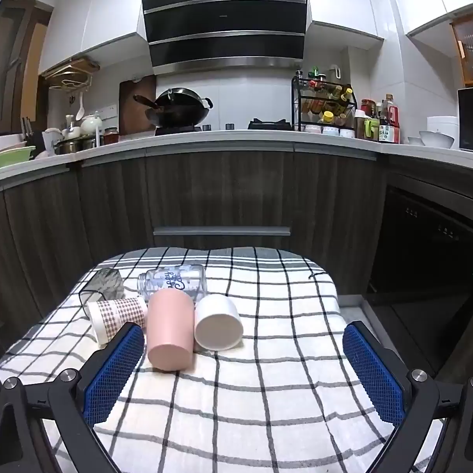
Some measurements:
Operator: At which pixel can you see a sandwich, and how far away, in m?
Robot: Not in view
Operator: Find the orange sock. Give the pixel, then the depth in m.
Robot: Not in the image
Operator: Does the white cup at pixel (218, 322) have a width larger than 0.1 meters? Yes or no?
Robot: No
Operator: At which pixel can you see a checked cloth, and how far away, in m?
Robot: (259, 389), 0.265 meters
